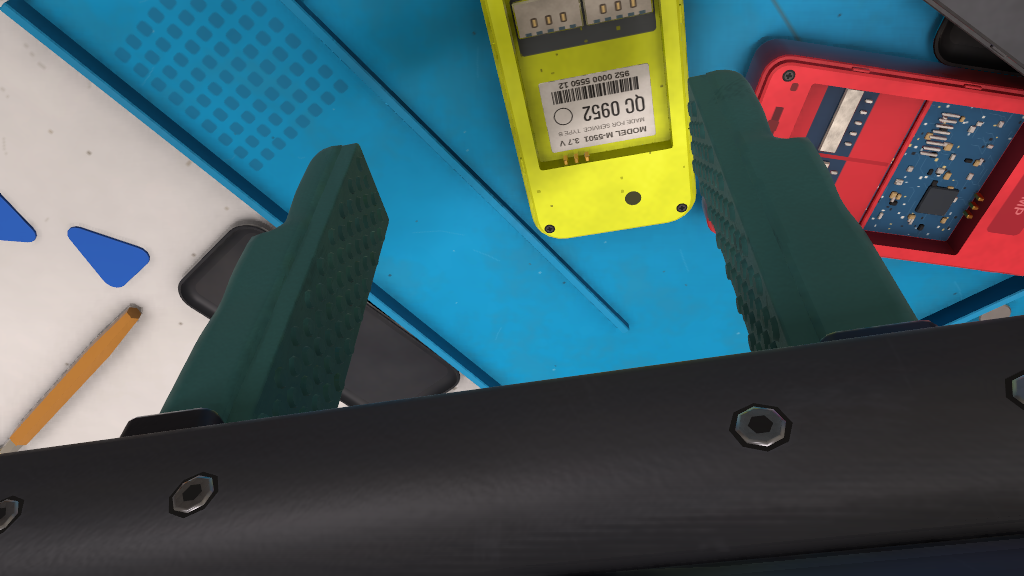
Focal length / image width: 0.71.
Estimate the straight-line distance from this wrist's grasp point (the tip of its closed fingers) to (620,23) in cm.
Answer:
5.6

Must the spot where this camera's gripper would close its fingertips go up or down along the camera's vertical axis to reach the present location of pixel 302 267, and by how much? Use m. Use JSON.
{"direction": "down", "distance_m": 0.024}

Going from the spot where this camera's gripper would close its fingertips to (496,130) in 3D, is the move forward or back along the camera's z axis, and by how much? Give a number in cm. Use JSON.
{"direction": "forward", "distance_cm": 6.2}

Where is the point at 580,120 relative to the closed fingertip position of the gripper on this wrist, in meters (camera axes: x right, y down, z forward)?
(0.016, -0.018, 0.050)

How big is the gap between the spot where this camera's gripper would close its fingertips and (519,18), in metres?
0.050

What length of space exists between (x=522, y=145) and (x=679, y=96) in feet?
0.142

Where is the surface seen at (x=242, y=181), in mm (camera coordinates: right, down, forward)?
(-82, -33, 224)

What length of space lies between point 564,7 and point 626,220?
2.52 inches

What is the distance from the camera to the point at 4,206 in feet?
0.777

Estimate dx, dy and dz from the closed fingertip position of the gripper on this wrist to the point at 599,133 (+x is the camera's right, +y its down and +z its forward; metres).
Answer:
(0.021, -0.015, 0.052)

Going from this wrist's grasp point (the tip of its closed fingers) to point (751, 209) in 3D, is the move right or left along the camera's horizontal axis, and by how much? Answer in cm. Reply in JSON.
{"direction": "right", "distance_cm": 3.0}

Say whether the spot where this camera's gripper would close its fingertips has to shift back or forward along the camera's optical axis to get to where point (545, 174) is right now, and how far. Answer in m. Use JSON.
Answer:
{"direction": "forward", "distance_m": 0.056}

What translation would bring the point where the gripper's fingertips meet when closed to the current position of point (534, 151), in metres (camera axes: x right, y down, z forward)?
(0.003, -0.010, 0.051)

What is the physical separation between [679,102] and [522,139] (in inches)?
1.67

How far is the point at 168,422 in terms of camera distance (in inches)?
3.53

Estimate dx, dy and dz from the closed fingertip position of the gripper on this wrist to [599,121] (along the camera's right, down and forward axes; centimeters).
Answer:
(2.1, -1.8, 5.0)

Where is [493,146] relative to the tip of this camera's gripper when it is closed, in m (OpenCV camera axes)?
(-0.009, -0.014, 0.065)

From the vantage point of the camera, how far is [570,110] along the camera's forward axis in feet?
0.650

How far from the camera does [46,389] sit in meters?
0.295

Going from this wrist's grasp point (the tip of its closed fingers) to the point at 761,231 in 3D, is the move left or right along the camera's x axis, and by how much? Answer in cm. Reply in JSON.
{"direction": "right", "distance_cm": 3.0}
